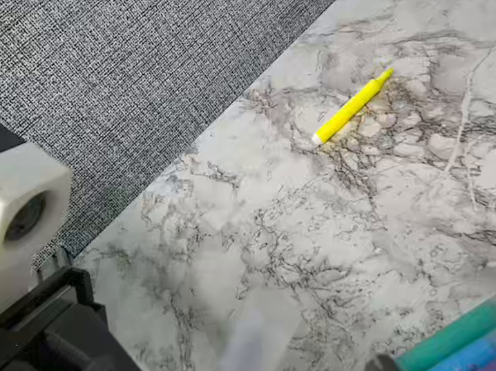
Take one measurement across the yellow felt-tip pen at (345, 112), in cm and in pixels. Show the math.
True span ≈ 12.3 cm
Opposite edges: (314, 142), (392, 69)
Span in pixels = √((392 - 314)² + (142 - 69)²) = 107 px
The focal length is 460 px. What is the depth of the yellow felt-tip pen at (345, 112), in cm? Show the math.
Distance = focal length × true span / span in pixels = 460 × 12.3 / 107 = 52.9 cm
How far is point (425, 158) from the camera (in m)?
0.422
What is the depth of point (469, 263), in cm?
33.0
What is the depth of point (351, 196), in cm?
44.3
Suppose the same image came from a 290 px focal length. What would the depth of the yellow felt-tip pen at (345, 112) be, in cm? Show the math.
Distance = focal length × true span / span in pixels = 290 × 12.3 / 107 = 33.3 cm
